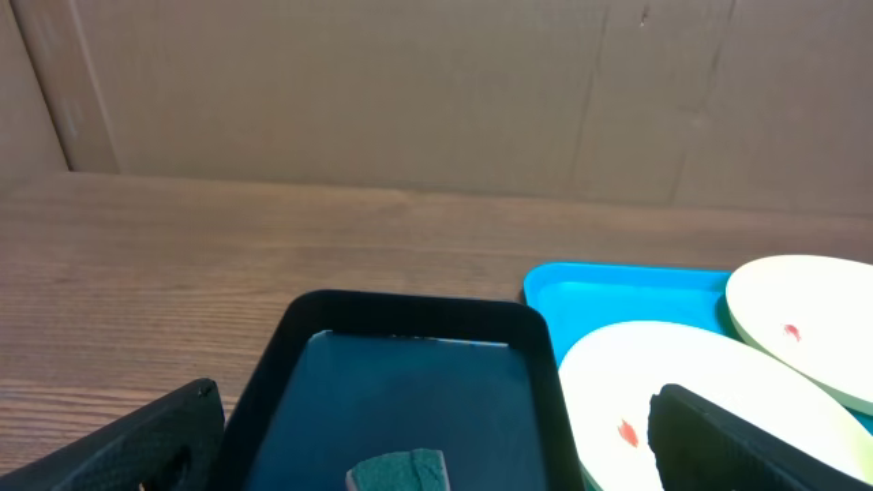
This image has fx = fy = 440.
Input: Between the plate at (641, 355) and the green sponge, which object is the farther one from the gripper's fingertips?
Output: the plate
Input: Lateral alignment with the tray at (589, 295): which direction should the gripper move?
Output: right
Input: With respect to the camera, is the tray at (589, 295) moved farther or closer when it's brought to the green sponge?
Output: closer
Input: If the robot picked up the green sponge, which way would it have to carry it in the image to reach the tray at (589, 295), down or up?
Output: up
